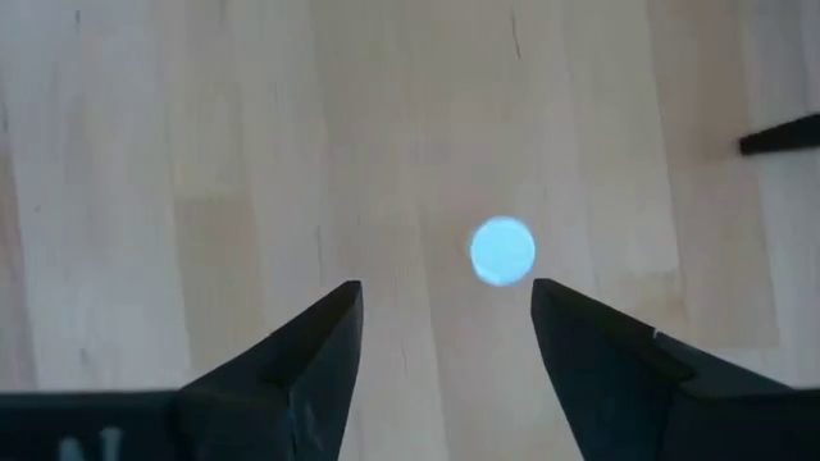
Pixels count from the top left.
Prompt: The white cap sits on which side of the fingers, left or right? Tell me briefly.
Response: Right, I think.

Prompt: I'd like the distance from the camera to the white cap. Tell me briefly.
Response: Maybe 6.6 in.

